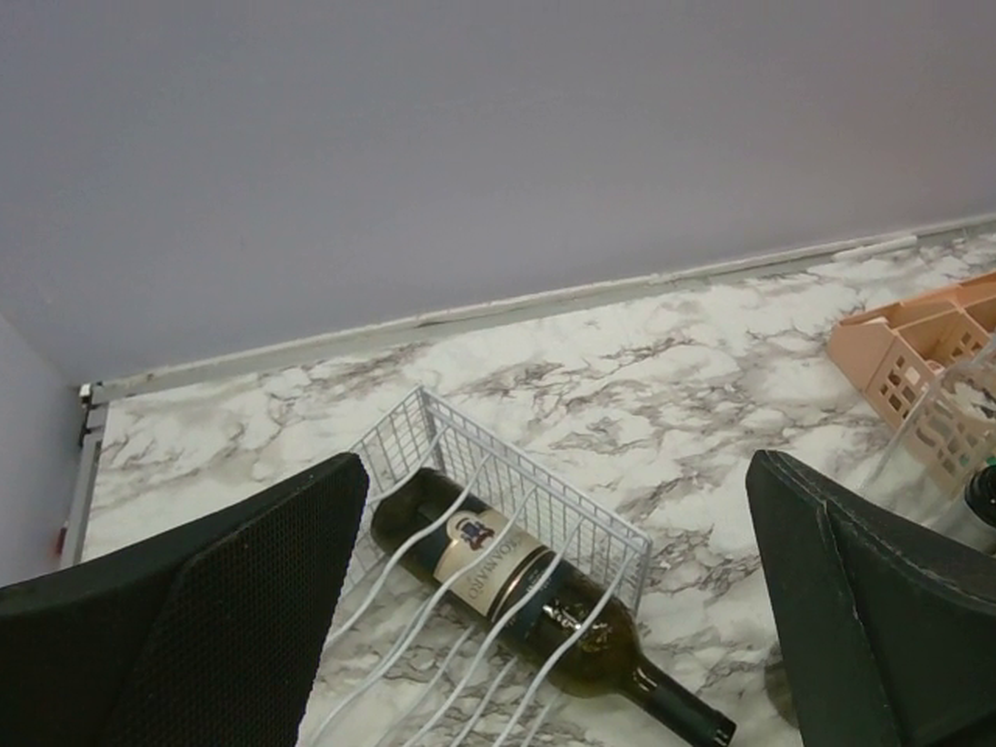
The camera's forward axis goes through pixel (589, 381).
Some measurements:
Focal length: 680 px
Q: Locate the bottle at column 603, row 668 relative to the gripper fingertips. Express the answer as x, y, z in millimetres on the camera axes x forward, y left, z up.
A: [297, -17, -171]
